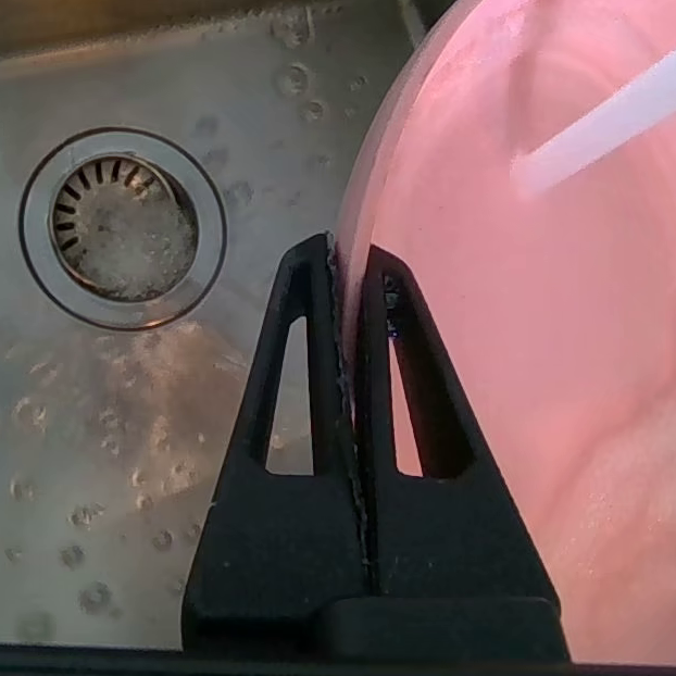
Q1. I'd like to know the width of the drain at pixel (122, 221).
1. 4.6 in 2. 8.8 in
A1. 1

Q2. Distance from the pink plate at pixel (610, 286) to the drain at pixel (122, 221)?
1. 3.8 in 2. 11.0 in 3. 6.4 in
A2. 2

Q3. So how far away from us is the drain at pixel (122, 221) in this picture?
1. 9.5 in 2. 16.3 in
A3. 2

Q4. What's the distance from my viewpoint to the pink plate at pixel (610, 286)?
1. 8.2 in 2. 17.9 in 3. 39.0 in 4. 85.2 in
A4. 1

